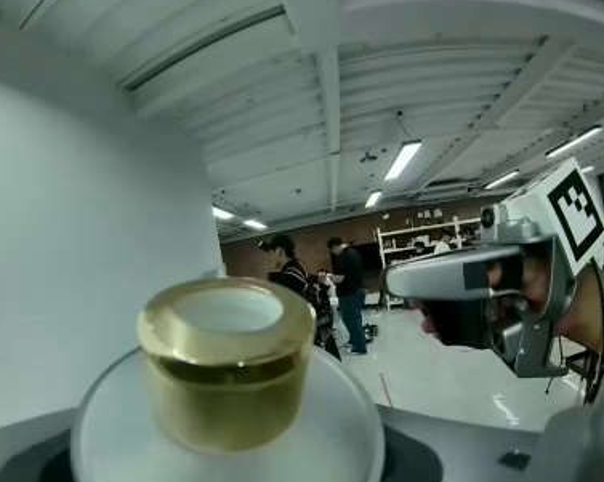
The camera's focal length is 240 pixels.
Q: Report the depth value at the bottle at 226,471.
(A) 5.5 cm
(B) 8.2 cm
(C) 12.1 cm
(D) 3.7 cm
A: A
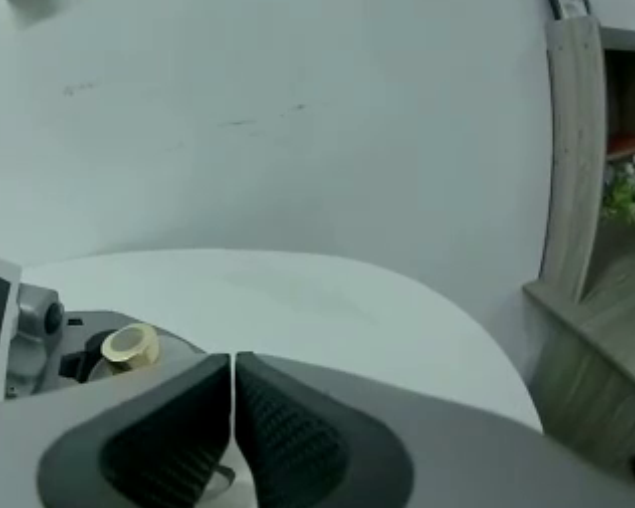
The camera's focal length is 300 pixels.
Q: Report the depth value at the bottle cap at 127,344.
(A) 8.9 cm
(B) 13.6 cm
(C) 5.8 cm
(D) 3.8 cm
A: B
